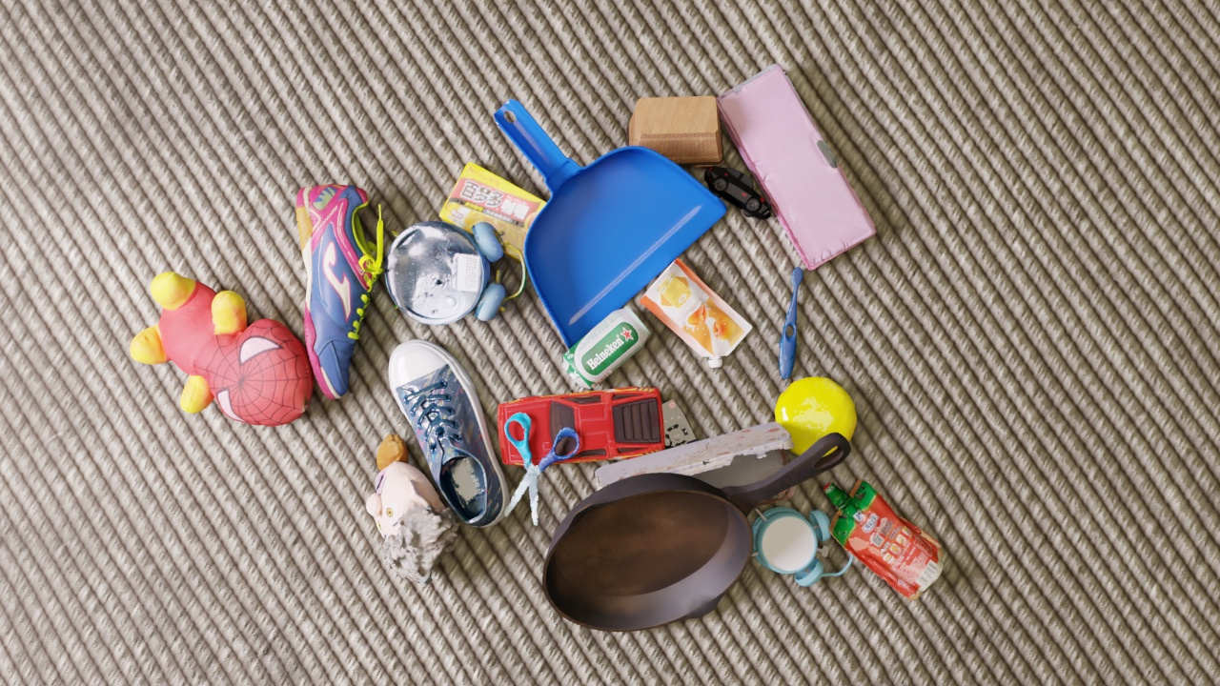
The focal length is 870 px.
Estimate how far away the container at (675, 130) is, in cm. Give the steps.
Edges: (627, 133), (721, 133)
Real size parallel to the image plane ≈ 10.8 cm
Apparent size = 721 - 627 = 94 px
Distance from the camera = focal length × real size / apparent size = 870 × 10.8 / 94 = 100.0 cm
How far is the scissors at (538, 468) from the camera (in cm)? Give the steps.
Edges: (531, 418), (531, 519)
Real size parallel to the image plane ≈ 11.2 cm
Apparent size = 519 - 418 = 101 px
Distance from the camera = focal length × real size / apparent size = 870 × 11.2 / 101 = 96.5 cm
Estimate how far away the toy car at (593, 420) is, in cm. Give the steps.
Edges: (497, 433), (663, 417)
Real size parallel to the image plane ≈ 19.1 cm
Apparent size = √((663 - 497)² + (433 - 417)²) = 167 px
Distance from the camera = focal length × real size / apparent size = 870 × 19.1 / 167 = 99.5 cm
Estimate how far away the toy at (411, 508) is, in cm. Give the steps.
Edges: (379, 444), (446, 551)
Real size parallel to the image plane ≈ 14.0 cm
Apparent size = √((446 - 379)² + (551 - 444)²) = 126 px
Distance from the camera = focal length × real size / apparent size = 870 × 14.0 / 126 = 96.7 cm
